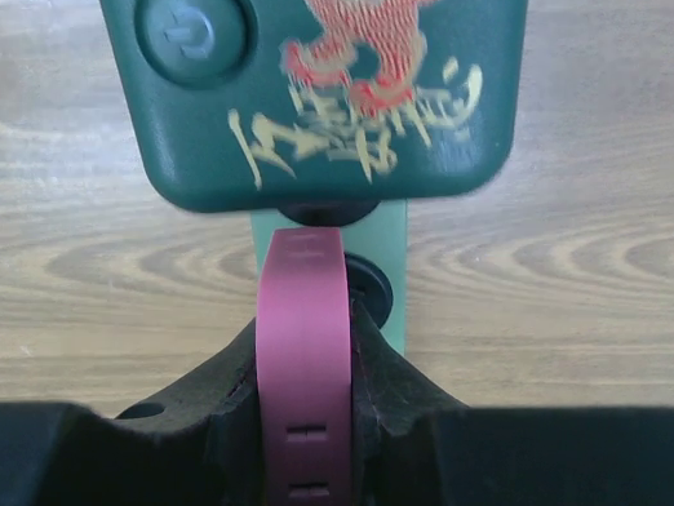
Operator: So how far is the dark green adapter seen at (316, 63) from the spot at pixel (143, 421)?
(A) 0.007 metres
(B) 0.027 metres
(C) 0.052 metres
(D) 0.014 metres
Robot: (C) 0.052 metres
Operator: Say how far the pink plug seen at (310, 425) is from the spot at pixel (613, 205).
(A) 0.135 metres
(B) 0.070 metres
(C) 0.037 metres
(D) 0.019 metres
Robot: (A) 0.135 metres
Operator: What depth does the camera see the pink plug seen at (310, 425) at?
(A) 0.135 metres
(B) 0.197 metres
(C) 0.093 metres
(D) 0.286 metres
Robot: (C) 0.093 metres
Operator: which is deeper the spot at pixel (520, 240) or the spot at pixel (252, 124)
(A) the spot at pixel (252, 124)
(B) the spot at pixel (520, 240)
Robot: (B) the spot at pixel (520, 240)
